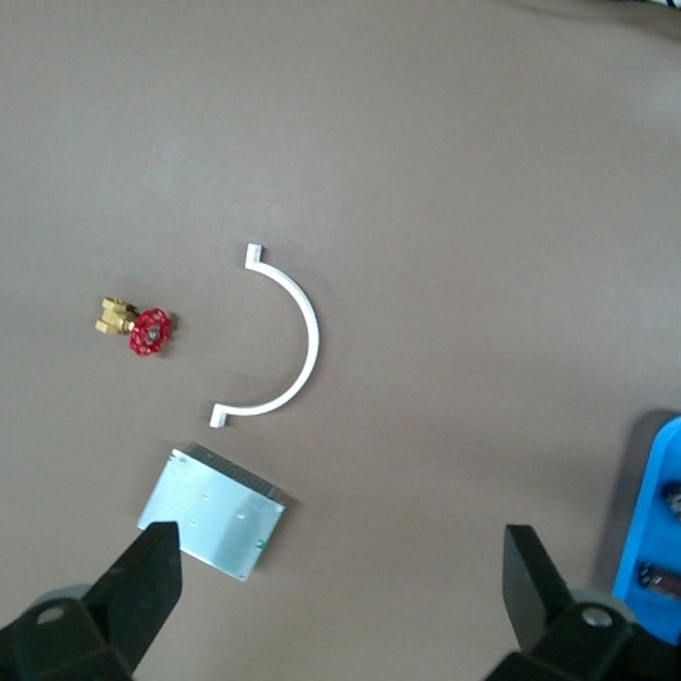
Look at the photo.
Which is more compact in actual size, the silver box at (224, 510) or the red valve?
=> red valve
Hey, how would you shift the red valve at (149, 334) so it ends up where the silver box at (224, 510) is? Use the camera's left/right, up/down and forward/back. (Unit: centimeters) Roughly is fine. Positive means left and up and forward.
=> -7, -19, 1
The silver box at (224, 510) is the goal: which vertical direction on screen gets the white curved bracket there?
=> down
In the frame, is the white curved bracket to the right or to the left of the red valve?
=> right
